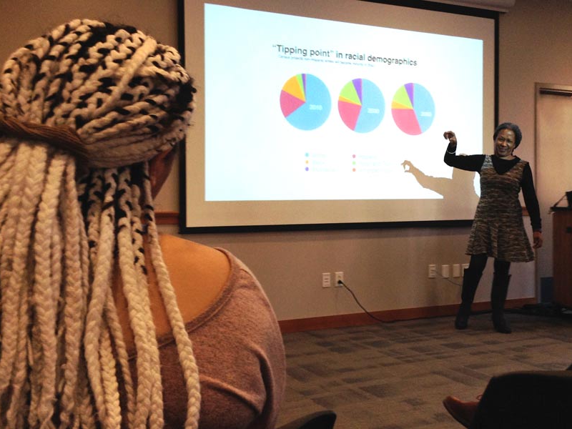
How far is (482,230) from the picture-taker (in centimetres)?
409

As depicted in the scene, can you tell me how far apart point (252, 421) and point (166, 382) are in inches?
5.9

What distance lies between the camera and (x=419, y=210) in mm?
4574

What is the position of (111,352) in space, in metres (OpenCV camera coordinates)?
(-0.20, 0.16, 0.64)

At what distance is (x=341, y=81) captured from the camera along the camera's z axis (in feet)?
14.0

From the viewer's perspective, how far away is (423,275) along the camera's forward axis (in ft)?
15.3

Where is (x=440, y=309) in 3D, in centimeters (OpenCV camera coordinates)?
(131, 80, 472)

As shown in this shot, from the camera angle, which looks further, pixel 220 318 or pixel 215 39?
pixel 215 39

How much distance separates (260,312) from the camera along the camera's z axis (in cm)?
72

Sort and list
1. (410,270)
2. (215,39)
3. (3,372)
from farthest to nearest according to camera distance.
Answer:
(410,270) > (215,39) > (3,372)

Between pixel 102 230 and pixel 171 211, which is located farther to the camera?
pixel 171 211

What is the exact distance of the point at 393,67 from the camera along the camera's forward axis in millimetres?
4440

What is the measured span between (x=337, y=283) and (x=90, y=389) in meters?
3.78

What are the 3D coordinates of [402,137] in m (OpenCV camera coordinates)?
(0.93, -0.61, 4.45)

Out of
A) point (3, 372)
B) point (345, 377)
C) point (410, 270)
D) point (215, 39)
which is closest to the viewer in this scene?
point (3, 372)

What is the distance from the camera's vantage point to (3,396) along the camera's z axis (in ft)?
2.06

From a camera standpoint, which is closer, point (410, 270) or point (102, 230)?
point (102, 230)

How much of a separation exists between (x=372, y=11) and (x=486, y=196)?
5.48 ft

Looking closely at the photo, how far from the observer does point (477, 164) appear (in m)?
4.20

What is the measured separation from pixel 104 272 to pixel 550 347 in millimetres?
3630

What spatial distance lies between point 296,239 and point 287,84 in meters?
1.14

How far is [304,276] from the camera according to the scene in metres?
4.22

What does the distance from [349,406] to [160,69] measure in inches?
86.6
